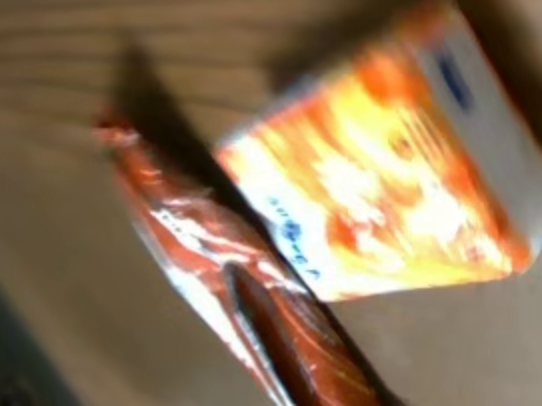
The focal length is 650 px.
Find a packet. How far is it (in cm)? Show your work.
Position in the image: (395, 177)
Edges: (331, 75), (472, 281)
Apparent size = sqrt((472 - 331)^2 + (281 - 75)^2) = 250 px
Real size ≈ 5.0 cm
Depth = focal length * real size / apparent size = 650 * 5.0 / 250 = 13.0 cm
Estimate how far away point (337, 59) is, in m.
0.163
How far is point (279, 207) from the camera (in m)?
0.162
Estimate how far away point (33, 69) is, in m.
0.262
